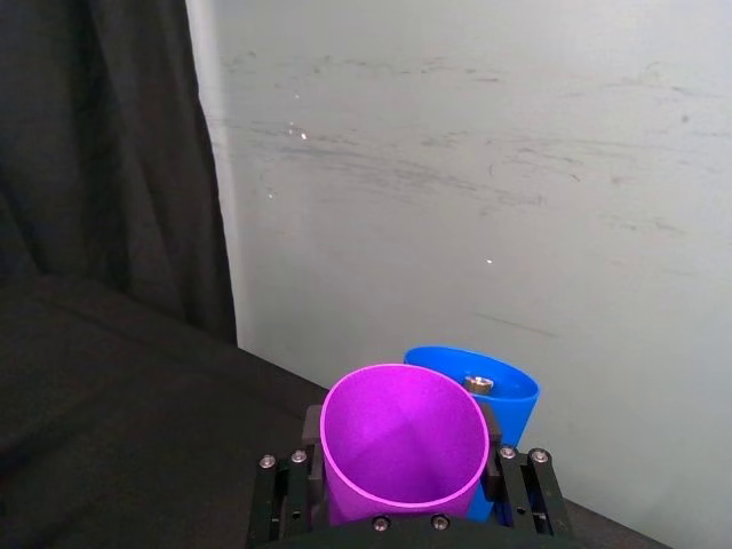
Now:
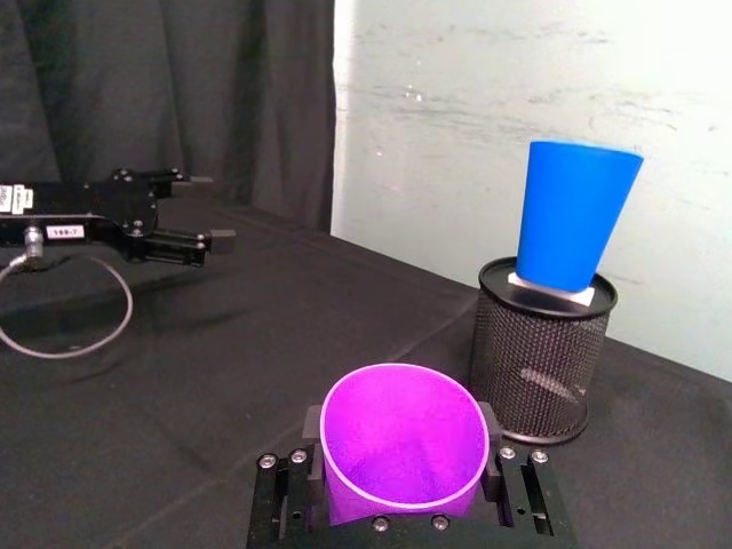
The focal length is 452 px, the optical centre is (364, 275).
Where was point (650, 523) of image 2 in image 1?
out of view
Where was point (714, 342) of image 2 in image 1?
[633, 394]
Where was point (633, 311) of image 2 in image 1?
[552, 363]
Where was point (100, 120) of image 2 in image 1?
out of view
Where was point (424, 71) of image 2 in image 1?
[305, 106]
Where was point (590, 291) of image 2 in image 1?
out of view
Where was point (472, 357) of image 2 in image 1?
out of view
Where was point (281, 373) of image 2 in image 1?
out of view
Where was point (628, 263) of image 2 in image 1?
[543, 316]
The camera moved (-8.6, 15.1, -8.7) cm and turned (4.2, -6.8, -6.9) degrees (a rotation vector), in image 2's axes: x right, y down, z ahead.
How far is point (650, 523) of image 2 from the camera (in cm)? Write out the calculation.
Match in image 1: out of view, so can't triangulate
Estimated depth ≈ 24.2 cm
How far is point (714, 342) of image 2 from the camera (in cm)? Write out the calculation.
Match in image 1: (633, 394)
Lens distortion: small
Corrected for the turn = (633, 394) rotated by (-4.2, 6.8, 6.9) degrees = (699, 481)
Shift in y = 481 - 342 = 139 px
Pixels from centre = 481 - 275 = 206 px
Depth = (focal length × move down - pixels from centre × move ahead) / shift = (452 × 15.1 - 206 × (-8.7)) / 139 = (6825.2 - (-1792.2)) / 139 = 8617.4 / 139 = 62.0 cm
